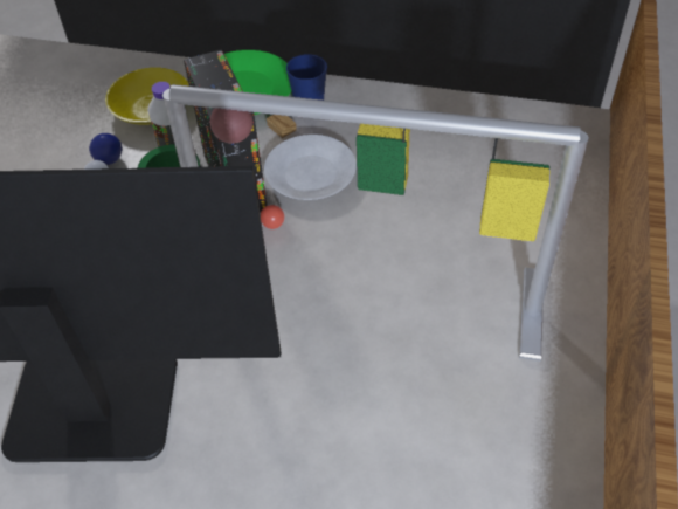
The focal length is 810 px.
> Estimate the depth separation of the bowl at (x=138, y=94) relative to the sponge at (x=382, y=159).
by 53 centimeters
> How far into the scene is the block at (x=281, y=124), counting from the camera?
146 centimeters, roughly.
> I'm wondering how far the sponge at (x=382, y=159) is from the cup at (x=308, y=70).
Just about 53 centimeters.
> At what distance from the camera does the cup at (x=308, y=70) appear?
The cup at (x=308, y=70) sits about 149 centimeters away.
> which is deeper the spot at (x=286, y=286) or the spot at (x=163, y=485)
My answer is the spot at (x=286, y=286).
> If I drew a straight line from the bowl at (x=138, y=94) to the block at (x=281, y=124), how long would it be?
Close to 30 centimeters.
